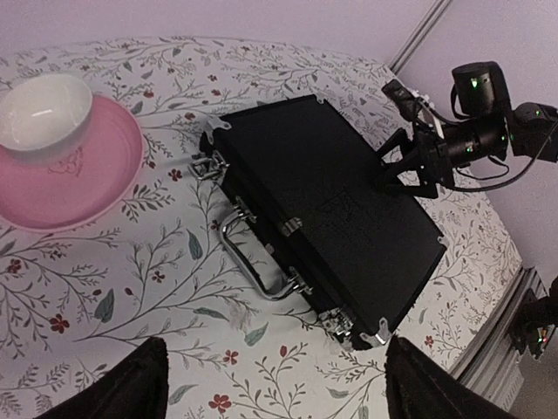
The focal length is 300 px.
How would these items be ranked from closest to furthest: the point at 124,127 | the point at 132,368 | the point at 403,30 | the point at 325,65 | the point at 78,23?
the point at 132,368, the point at 124,127, the point at 78,23, the point at 325,65, the point at 403,30

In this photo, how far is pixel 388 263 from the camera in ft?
0.992

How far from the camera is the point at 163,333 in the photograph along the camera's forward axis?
24.1cm

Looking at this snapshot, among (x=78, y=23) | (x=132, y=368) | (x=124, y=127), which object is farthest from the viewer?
(x=78, y=23)

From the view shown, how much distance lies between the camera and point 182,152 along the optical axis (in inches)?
13.92

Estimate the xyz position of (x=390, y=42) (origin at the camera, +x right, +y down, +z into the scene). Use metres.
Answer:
(0.335, -0.480, 0.743)

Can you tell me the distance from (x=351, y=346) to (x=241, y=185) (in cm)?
20.7

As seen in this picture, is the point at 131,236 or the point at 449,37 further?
the point at 449,37

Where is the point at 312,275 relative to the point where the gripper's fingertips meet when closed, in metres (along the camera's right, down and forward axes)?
(0.035, 0.016, 0.188)

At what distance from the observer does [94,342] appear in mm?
210

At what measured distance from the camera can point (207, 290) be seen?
279 millimetres

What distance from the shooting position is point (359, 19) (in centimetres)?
62.6

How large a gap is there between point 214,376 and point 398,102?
0.356m

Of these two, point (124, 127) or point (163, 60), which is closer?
point (124, 127)

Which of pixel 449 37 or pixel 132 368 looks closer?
pixel 132 368

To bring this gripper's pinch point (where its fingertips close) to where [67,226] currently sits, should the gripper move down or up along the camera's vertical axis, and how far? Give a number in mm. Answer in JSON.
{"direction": "up", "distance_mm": 32}

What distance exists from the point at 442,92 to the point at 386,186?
1.976 feet

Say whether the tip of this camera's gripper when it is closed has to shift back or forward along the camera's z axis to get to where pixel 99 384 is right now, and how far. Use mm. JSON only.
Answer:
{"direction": "back", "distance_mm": 34}

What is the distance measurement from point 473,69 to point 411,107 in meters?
0.102

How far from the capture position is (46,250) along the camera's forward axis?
0.755 feet

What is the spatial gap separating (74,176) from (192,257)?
0.162m

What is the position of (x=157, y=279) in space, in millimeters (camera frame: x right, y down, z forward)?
(-114, 71, 265)

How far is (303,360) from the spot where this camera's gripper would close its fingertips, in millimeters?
212

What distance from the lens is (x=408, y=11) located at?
25.36 inches

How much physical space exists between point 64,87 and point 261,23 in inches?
16.94

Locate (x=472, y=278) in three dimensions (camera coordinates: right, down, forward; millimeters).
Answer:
(357, 132, 449)

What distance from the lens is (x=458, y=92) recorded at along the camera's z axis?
1.042 feet
